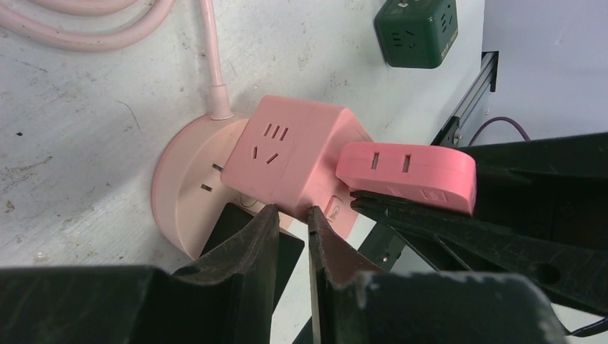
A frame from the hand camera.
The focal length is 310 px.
Keeping the socket located at (x=191, y=193) visible while masking the dark green adapter located at (x=414, y=23), from which side of the image should a card slide in: right or left?
1) right 2) left
Answer: 1) right
If the image were displayed upside down on a monitor, which of the socket located at (x=191, y=193) or the dark green adapter located at (x=414, y=23) would a viewer see further down the screen?
1) the socket 2) the dark green adapter
Answer: 2) the dark green adapter
Sweeping the dark green adapter located at (x=414, y=23) closer to the socket located at (x=191, y=193): fingers go on which side of the dark green adapter located at (x=414, y=23), left or right, in the camera view?
1) left 2) right
Answer: 2) right
Under the convention that brightness falls off with distance from the lens in a depth image, which object shows up more dimly, the dark green adapter located at (x=414, y=23) or the socket located at (x=191, y=193)?
1) the dark green adapter 2) the socket
Answer: 1) the dark green adapter
